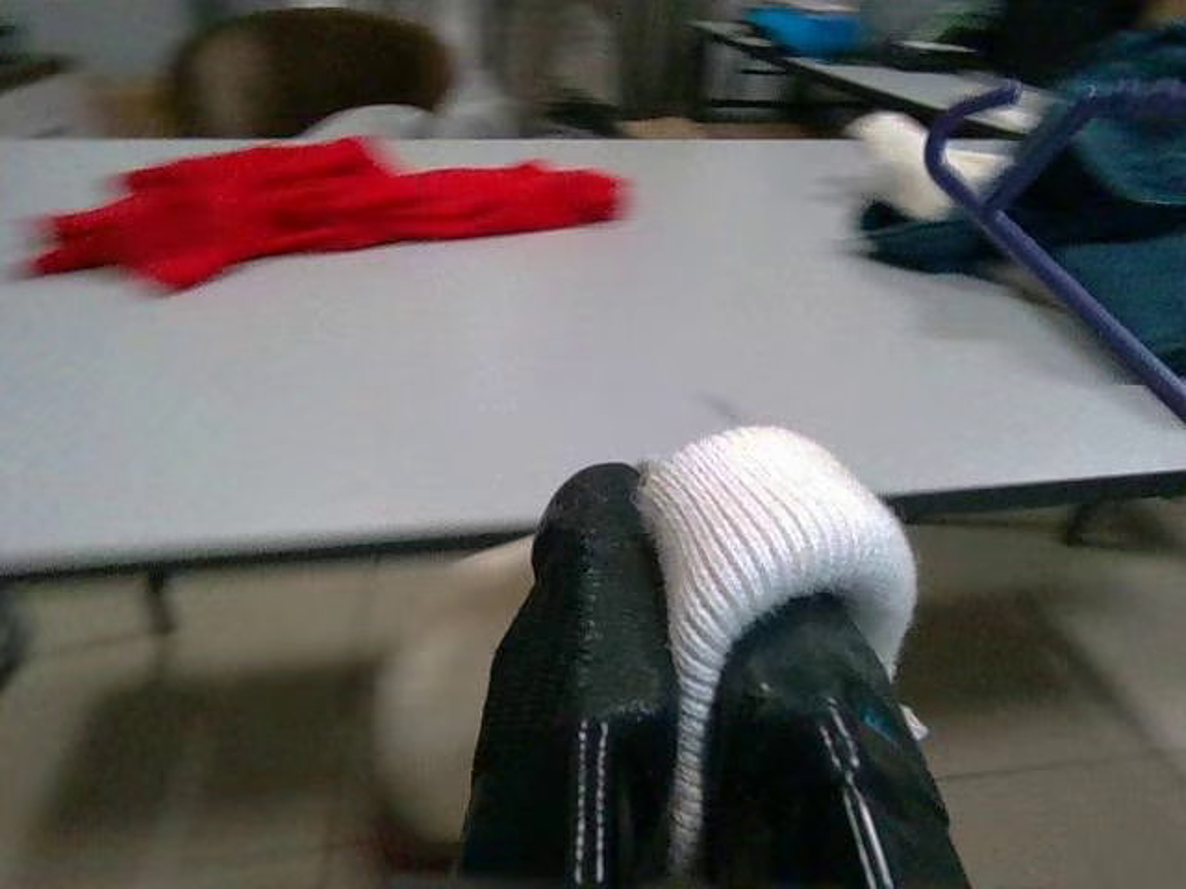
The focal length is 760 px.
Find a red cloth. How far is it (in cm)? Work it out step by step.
Location: (195, 217)
Endpoints: (52, 244), (541, 166)
Apparent span = √((541 - 52)² + (244 - 166)²) = 495 px
Physical span ≈ 37.0 cm
Distance = focal length · physical span / apparent span = 760 · 37.0 / 495 = 56.8 cm
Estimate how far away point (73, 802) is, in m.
0.90
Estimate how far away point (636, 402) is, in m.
0.39
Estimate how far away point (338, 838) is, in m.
0.88
